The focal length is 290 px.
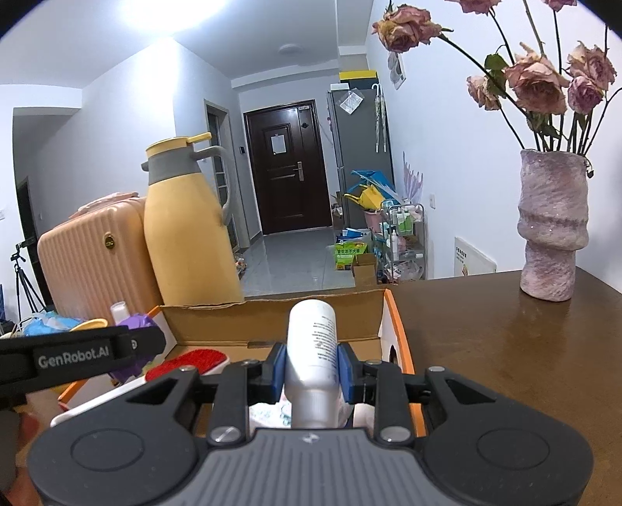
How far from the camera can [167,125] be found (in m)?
2.208

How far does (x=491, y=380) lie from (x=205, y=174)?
3314mm

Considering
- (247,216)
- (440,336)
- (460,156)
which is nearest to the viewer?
(440,336)

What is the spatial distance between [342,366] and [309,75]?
4.740 metres

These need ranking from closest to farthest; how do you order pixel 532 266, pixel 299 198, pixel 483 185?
pixel 532 266 → pixel 483 185 → pixel 299 198

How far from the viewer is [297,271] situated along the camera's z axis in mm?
2962

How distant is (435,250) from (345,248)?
110.5 centimetres

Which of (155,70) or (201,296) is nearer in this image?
(201,296)

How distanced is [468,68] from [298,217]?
3820 mm

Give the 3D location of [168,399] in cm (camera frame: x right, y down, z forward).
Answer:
(-4.1, 3.4, 7.1)

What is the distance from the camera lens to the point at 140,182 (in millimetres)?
2421

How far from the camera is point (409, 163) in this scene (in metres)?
1.983

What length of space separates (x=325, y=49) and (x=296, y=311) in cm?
426.1

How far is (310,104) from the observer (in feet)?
12.551

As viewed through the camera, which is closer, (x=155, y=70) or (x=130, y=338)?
(x=130, y=338)

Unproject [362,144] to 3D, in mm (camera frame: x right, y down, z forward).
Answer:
(505, -1346, 2620)

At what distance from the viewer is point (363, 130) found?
101.15 inches

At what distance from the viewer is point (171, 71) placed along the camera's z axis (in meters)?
2.039

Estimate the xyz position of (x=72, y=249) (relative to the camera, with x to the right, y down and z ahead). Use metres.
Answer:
(-0.442, -0.057, 0.397)

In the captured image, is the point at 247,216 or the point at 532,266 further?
the point at 247,216

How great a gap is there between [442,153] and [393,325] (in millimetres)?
1398

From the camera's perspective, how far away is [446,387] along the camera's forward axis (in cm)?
8.0

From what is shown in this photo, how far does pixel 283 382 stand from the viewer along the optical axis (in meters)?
0.131
